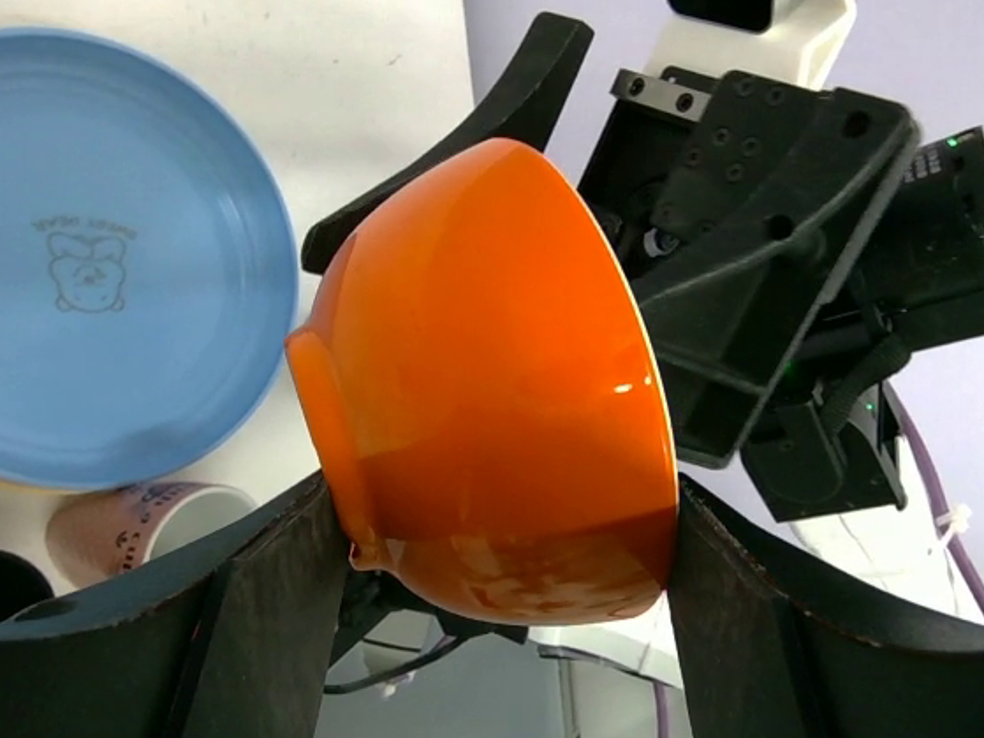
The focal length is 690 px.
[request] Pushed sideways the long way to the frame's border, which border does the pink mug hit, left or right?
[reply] Right
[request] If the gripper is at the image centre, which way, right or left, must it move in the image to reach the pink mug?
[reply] Left
